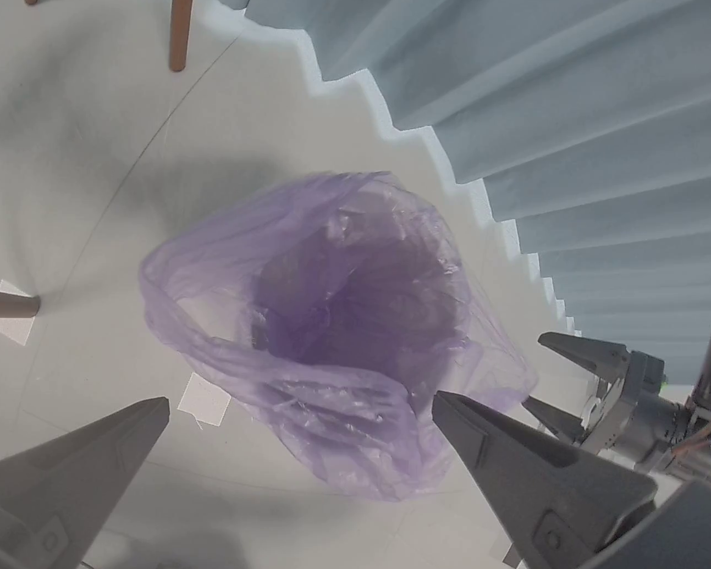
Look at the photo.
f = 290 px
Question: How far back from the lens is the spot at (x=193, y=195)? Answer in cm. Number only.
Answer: 34.6

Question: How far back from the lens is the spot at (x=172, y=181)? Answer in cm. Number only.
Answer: 32.7

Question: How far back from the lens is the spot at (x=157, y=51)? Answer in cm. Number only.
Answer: 29.5

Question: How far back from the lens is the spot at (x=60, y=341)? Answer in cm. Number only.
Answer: 23.5

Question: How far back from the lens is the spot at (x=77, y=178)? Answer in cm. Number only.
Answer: 24.5

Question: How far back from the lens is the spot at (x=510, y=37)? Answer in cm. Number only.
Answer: 32.0

